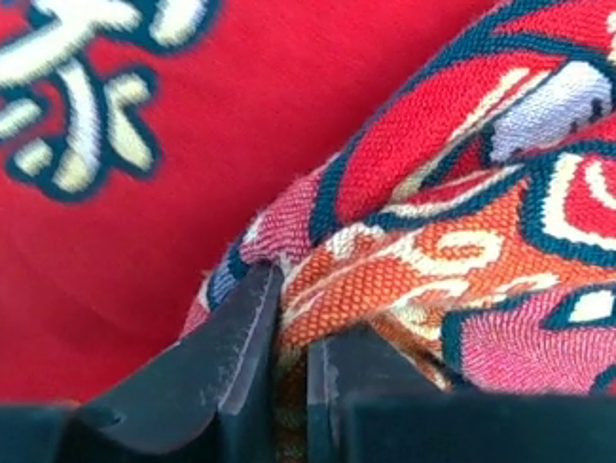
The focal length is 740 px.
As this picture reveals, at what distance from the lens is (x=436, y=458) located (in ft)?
0.119

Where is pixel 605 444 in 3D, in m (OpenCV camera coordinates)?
(0.013, 0.009, 0.033)

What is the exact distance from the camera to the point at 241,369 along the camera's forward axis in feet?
0.301

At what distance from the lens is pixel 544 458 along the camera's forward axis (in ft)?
0.107

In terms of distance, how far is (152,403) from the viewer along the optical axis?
0.262 feet

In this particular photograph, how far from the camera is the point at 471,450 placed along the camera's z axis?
3.4 centimetres

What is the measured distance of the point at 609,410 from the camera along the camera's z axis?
0.111ft

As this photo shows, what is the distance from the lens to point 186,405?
8.0 cm

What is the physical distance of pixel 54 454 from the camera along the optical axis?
42mm

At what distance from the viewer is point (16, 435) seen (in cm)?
4.0
